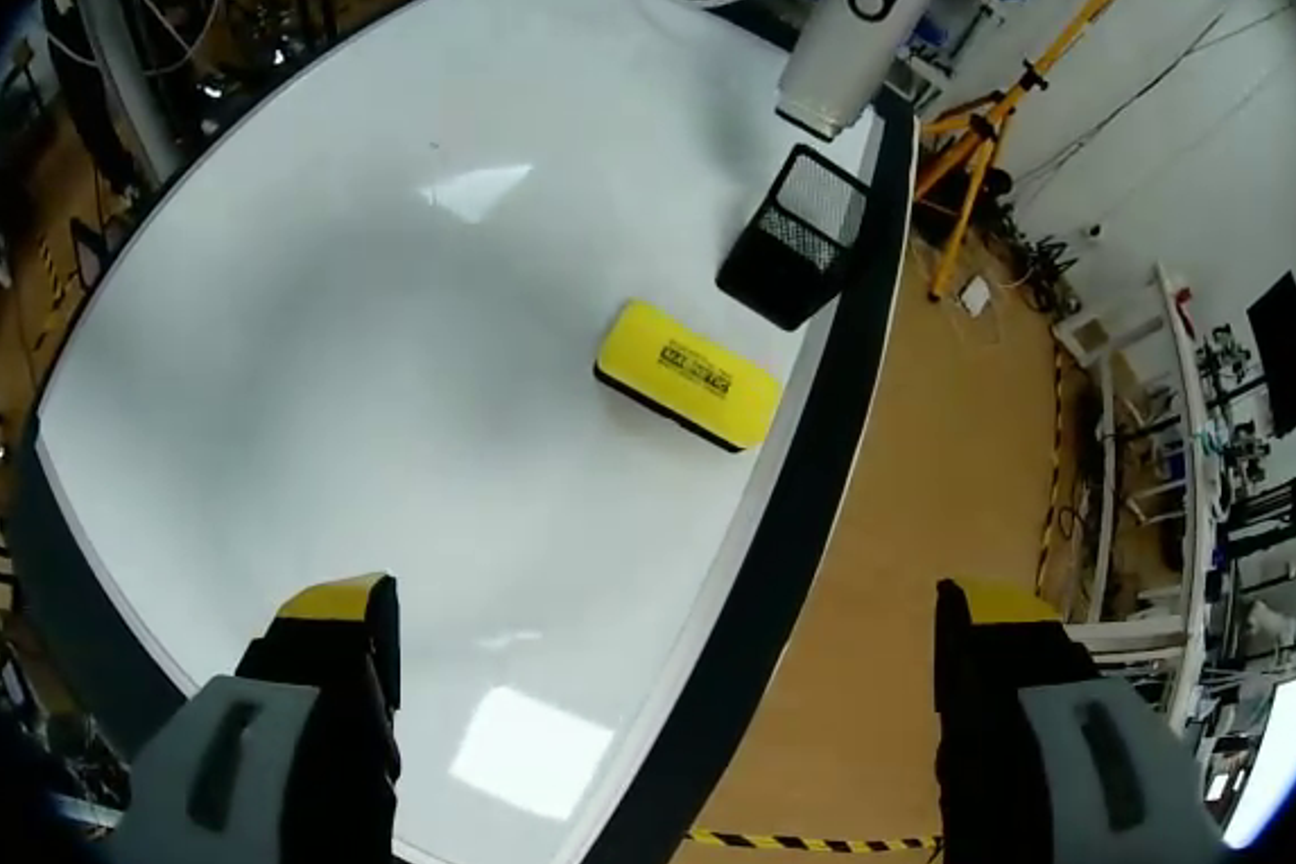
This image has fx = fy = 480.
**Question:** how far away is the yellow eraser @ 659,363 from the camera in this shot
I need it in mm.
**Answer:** The yellow eraser @ 659,363 sits about 279 mm away.

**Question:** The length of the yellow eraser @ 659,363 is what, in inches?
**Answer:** Around 4.4 in long.

